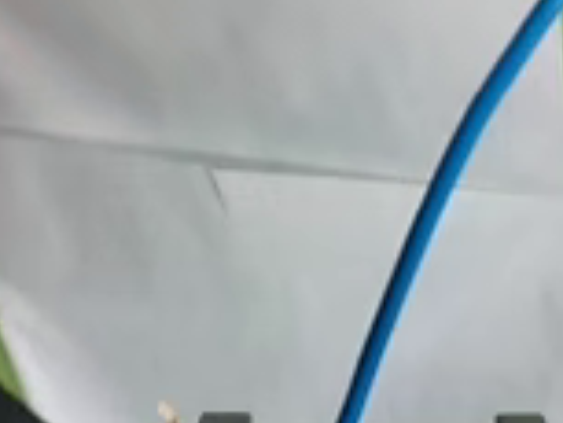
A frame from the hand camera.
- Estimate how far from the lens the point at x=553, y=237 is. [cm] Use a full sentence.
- The camera is separated from the point at x=553, y=237 by 46.5 centimetres.
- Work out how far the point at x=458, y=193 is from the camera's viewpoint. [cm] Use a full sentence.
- The point at x=458, y=193 lies at roughly 47.9 centimetres from the camera.
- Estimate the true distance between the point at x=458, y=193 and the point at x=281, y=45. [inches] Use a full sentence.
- A string stretched from the point at x=458, y=193 to the point at x=281, y=45 would measure 4.0 inches.
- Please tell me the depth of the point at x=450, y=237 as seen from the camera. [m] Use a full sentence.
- The point at x=450, y=237 appears at a camera distance of 0.493 metres.
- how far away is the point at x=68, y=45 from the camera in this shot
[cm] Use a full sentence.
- Measured from the camera, the point at x=68, y=45 is 56.2 centimetres away.
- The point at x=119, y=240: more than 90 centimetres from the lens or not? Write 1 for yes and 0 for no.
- 0
